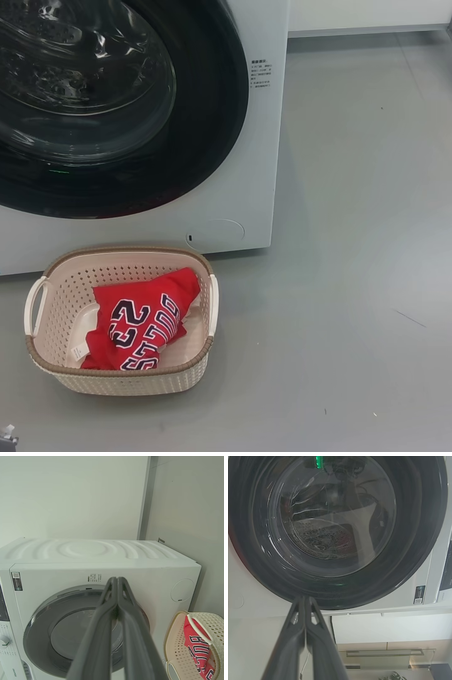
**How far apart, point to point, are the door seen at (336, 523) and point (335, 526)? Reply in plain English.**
They're about 0.8 cm apart.

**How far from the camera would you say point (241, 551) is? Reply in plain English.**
38.8 cm from the camera.

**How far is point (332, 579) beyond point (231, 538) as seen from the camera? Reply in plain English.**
By about 10.7 cm.

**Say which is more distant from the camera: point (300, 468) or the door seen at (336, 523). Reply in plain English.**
It would be the door seen at (336, 523).

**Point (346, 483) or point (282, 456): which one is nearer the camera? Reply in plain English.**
Point (282, 456) is in front.

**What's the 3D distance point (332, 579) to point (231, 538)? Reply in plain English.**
27.2 cm or so.

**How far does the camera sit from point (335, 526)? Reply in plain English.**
Roughly 48.0 cm.

